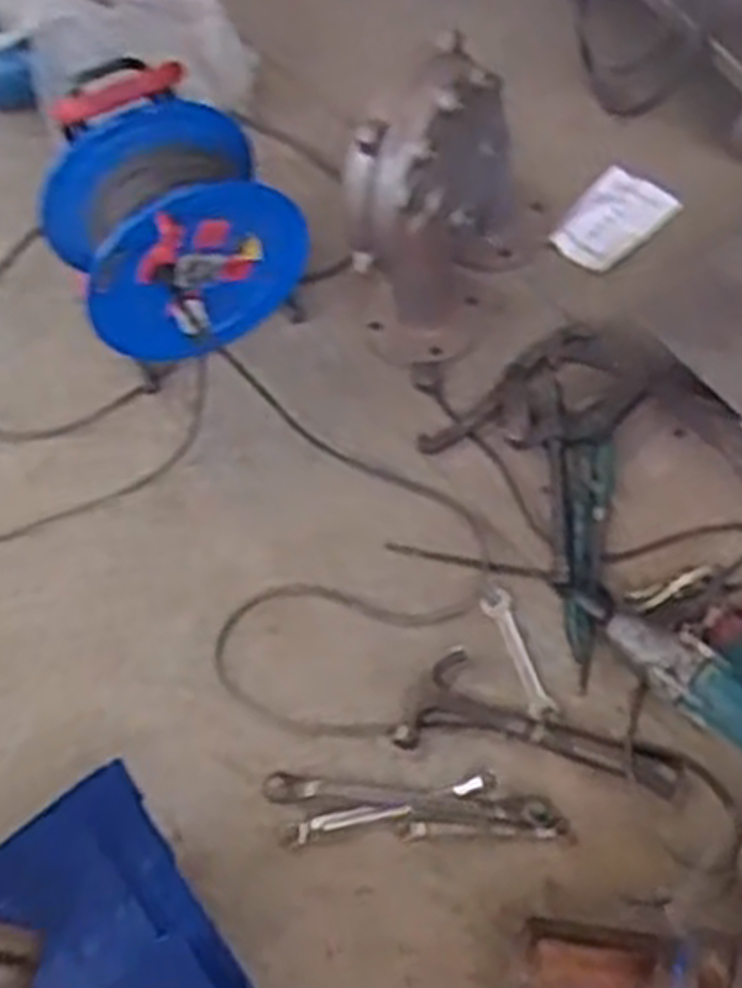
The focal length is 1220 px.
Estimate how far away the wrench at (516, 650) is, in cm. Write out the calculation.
Edge pixels: (489, 586), (551, 717)
Actual size parallel to the image plane: about 17.3 cm
Size in pixels = sqrt((551 - 489)^2 + (717 - 586)^2) = 145 px
Depth = focal length * actual size / size in pixels = 1220 * 17.3 / 145 = 145.6 cm
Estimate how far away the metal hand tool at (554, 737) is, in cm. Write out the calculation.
Edge pixels: (395, 724), (683, 777)
Actual size parallel to the image plane: about 33.3 cm
Size in pixels = sqrt((683 - 395)^2 + (777 - 724)^2) = 293 px
Depth = focal length * actual size / size in pixels = 1220 * 33.3 / 293 = 138.7 cm
